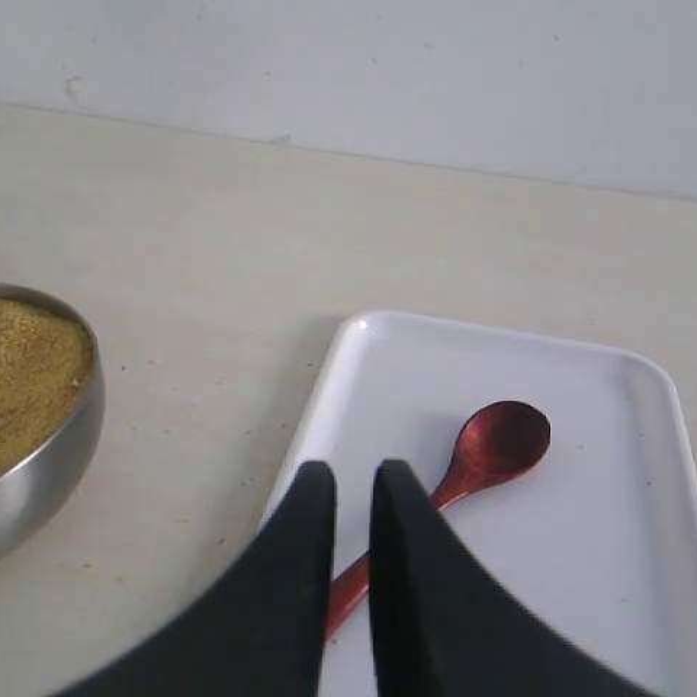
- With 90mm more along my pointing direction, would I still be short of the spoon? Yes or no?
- Yes
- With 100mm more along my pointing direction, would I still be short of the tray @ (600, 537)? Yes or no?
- Yes
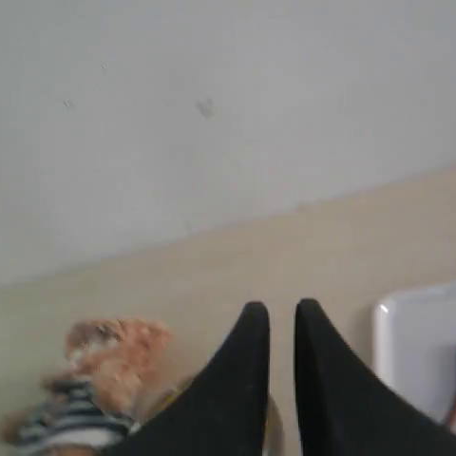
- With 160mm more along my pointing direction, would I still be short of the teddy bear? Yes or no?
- Yes
